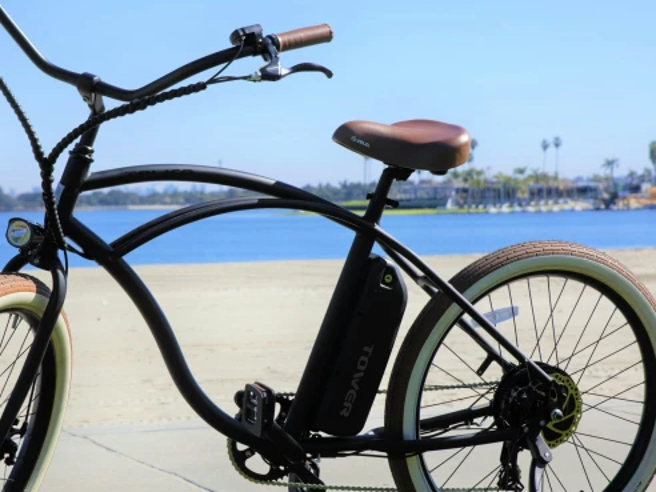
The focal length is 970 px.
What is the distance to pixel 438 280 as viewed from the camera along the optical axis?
2932 mm

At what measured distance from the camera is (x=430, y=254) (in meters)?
33.1

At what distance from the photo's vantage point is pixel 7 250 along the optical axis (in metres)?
48.8

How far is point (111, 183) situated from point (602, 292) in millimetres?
1686

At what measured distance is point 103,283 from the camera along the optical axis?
656 inches

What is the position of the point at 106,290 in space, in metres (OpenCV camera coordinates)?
(-3.54, 0.70, 15.34)

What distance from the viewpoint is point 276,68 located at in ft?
7.97

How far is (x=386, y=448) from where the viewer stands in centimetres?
289

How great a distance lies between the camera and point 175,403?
671 centimetres

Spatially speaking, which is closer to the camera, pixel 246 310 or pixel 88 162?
pixel 88 162

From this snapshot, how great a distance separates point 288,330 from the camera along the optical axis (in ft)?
35.3

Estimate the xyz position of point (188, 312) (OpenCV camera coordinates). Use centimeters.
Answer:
(-184, 88, 1279)

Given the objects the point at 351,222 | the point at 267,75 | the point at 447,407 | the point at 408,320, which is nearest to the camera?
the point at 267,75

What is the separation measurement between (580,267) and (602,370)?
4844 mm

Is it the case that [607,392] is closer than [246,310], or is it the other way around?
[607,392]

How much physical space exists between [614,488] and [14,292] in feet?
6.83

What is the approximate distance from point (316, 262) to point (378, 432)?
2276 cm

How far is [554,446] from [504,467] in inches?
7.5

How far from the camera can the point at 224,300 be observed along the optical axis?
1433 centimetres

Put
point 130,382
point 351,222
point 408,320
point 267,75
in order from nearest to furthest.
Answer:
point 267,75, point 351,222, point 130,382, point 408,320

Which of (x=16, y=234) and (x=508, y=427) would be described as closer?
(x=16, y=234)

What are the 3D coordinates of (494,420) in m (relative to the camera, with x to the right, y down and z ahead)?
(0.53, 0.56, 3.15)

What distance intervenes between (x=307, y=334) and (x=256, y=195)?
774 centimetres
